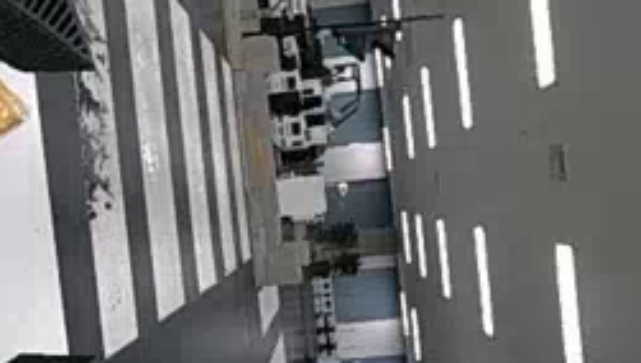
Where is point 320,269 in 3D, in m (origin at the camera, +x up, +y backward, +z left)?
(-2.438, -15.205, 0.026)

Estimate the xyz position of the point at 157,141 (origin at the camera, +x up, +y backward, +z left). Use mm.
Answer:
(244, -3422, 1022)

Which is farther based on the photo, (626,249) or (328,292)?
(328,292)

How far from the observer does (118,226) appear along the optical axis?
2688 millimetres

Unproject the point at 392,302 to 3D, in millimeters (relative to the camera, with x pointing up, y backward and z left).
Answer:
(-3372, -15326, -1951)

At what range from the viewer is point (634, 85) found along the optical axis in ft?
9.97

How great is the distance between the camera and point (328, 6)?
15.27m

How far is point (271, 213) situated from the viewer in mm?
7381

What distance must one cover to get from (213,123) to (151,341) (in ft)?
8.65

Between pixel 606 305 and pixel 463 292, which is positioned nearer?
pixel 606 305

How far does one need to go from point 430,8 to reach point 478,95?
2436mm

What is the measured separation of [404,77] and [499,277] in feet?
18.74

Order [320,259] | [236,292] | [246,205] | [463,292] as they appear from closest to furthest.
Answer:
[236,292]
[246,205]
[463,292]
[320,259]

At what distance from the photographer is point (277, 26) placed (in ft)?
24.27

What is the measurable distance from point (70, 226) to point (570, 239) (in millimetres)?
3311

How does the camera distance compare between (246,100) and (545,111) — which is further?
(246,100)

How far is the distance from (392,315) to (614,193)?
492.66 inches

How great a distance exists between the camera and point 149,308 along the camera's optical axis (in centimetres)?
295.5

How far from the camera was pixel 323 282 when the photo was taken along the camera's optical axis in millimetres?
15378

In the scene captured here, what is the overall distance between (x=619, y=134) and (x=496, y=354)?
365.2 cm

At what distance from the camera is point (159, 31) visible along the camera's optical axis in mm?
3740

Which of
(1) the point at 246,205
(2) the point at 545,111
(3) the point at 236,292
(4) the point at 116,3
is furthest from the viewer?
(1) the point at 246,205

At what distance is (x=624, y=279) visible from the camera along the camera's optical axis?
326.8cm
